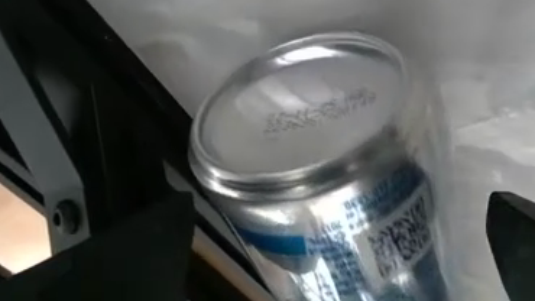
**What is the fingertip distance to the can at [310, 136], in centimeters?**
2.8

